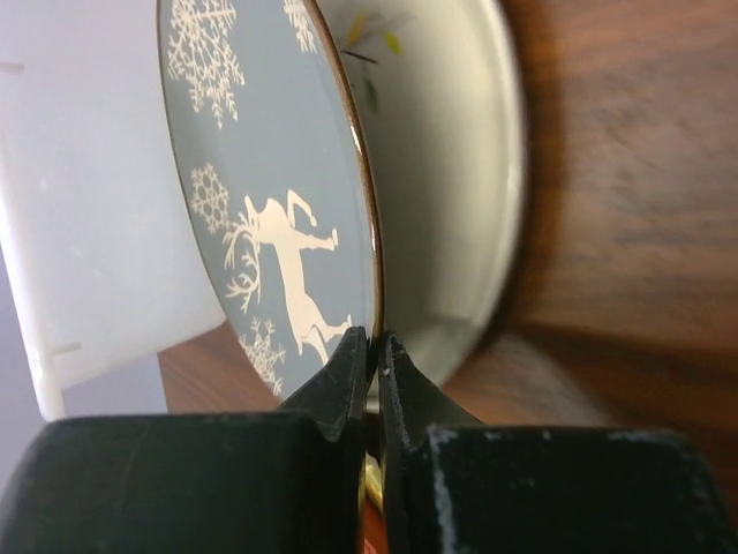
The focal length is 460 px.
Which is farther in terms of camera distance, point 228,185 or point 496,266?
point 228,185

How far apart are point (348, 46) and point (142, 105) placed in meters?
0.16

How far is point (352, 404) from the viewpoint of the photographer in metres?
0.09

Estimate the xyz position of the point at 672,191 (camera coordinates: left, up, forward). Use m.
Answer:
(-0.070, 0.022, 0.107)

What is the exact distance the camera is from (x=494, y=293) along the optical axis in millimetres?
151

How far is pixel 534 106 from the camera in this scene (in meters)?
0.13

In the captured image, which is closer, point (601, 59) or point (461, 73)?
point (601, 59)

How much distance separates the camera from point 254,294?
0.25 meters

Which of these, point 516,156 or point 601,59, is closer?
point 601,59

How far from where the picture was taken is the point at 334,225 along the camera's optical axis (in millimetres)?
172

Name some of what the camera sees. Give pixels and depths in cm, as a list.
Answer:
- pale plate [450,173]: 15.6 cm
- bin [81,208]: 24.7 cm

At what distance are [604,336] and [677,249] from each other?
0.100 feet

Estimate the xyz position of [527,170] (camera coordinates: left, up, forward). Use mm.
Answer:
(-45, 34, 136)

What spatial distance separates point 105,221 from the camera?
0.842 feet

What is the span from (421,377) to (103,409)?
60.7 centimetres

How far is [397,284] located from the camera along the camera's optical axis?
0.18 m

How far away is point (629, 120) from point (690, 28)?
2.1 cm

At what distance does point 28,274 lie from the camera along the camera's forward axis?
231 millimetres
